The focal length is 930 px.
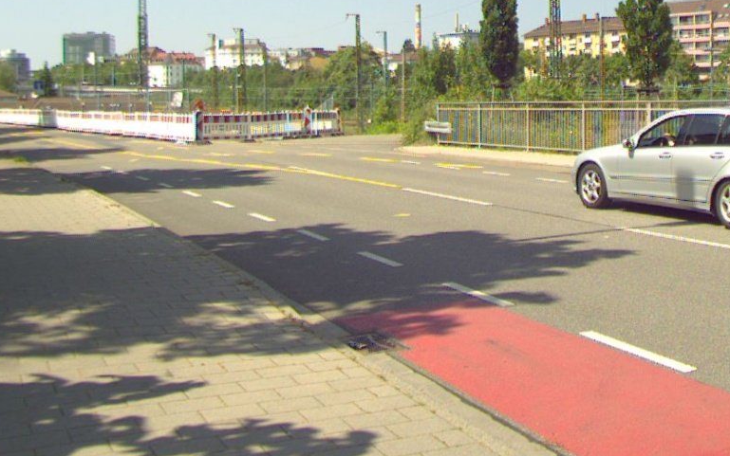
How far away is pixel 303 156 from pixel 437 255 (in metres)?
12.7

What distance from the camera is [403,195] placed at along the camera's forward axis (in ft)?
43.4

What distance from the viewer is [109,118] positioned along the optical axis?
4593 cm

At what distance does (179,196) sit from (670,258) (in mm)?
8377

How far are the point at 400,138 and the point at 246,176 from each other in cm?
1084

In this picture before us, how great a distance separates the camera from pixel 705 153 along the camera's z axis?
10.6 metres

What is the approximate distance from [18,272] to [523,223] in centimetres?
507

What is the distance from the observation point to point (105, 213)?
1128cm

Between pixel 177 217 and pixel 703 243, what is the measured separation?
643 centimetres

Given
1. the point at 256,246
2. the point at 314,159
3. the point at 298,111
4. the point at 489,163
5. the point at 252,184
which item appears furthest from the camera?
the point at 298,111

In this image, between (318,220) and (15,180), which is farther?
(15,180)

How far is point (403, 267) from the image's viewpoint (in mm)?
8130

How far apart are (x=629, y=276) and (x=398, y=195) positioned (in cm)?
572

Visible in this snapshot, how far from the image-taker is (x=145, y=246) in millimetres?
8785

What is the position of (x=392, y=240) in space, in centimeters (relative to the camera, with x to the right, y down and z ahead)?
(29, 11, 952)

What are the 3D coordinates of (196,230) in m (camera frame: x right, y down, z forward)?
(-1.86, 0.01, 10.83)

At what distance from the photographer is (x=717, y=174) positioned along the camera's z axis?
1049 centimetres

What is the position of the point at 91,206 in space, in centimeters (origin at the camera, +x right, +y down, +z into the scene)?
(-335, -29, 1205)

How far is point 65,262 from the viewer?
8027mm

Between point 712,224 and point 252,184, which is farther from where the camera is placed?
point 252,184

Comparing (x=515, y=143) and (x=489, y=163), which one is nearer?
(x=489, y=163)

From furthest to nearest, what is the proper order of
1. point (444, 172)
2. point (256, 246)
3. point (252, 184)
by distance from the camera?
point (444, 172) → point (252, 184) → point (256, 246)

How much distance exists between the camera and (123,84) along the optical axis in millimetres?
45136
